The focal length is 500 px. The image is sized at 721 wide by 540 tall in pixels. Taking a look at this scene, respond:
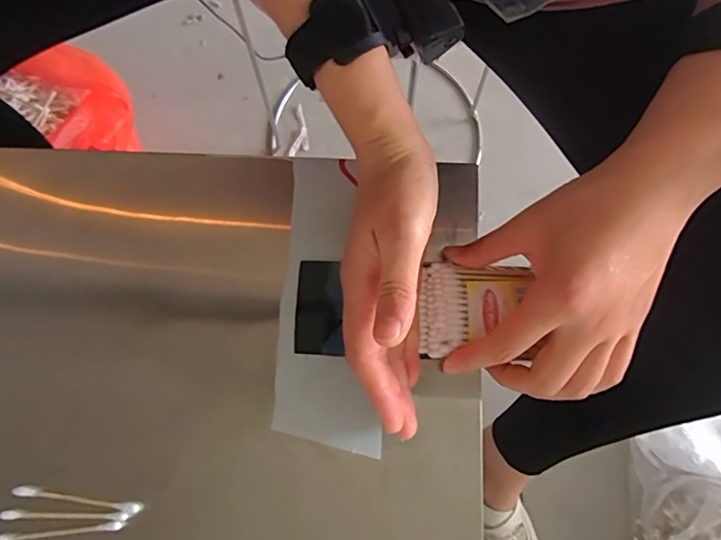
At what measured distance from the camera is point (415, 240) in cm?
24.8

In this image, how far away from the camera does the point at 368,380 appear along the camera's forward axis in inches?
10.32

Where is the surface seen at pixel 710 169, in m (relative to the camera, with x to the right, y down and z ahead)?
(0.174, -0.050, 0.251)

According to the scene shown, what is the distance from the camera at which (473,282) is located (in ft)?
1.011

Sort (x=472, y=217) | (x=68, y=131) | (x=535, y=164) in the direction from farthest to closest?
(x=535, y=164), (x=68, y=131), (x=472, y=217)

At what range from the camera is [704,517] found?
1.938 ft

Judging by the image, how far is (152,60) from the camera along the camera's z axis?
2.924ft

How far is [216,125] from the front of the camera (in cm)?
89.7

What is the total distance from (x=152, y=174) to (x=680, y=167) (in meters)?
0.322

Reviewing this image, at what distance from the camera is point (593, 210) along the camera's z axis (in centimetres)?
25.5

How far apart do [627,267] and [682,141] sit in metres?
0.065

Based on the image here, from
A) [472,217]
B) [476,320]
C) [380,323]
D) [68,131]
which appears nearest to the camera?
[380,323]

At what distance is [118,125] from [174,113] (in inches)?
8.91

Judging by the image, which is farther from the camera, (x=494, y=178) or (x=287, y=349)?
(x=494, y=178)

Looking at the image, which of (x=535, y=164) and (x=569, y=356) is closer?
(x=569, y=356)

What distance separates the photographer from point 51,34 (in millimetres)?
394

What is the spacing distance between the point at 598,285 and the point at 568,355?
4.1cm

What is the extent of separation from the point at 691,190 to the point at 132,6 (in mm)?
417

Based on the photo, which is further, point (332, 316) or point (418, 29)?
point (332, 316)

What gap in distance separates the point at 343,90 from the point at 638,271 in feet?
0.594

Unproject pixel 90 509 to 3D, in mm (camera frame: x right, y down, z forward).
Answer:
(-156, 138, 288)

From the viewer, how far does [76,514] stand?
288mm

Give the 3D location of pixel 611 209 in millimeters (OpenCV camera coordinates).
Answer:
(125, -30, 252)
